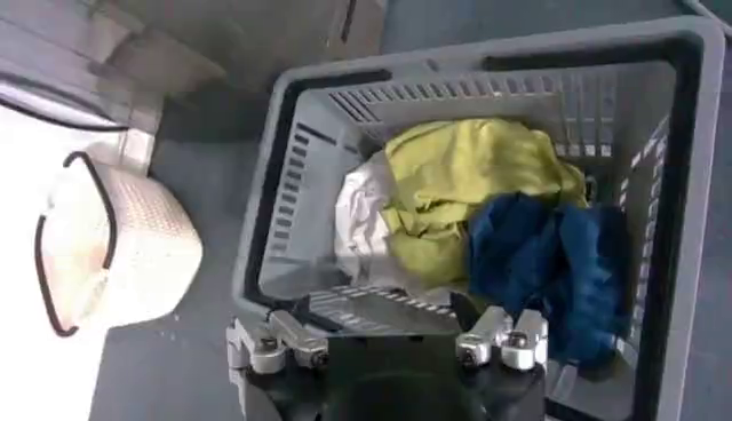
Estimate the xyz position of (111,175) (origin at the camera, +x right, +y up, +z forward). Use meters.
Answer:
(-0.462, 0.072, 0.677)

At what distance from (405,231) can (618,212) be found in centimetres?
21.2

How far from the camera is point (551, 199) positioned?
1.204 ft

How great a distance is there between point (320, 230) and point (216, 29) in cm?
26.5

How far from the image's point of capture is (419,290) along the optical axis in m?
0.450

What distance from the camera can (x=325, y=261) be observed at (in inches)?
19.49

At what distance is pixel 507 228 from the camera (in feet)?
1.157

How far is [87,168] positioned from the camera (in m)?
0.644

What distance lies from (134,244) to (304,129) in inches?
14.85

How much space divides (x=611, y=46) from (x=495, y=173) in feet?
0.481

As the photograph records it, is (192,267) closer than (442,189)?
No

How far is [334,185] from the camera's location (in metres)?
0.499

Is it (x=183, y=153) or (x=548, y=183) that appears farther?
(x=183, y=153)

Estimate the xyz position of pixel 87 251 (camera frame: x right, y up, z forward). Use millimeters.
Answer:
(-551, -70, 738)

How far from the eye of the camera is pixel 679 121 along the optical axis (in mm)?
242

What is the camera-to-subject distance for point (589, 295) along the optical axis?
11.30 inches

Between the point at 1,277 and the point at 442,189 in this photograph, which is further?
the point at 1,277
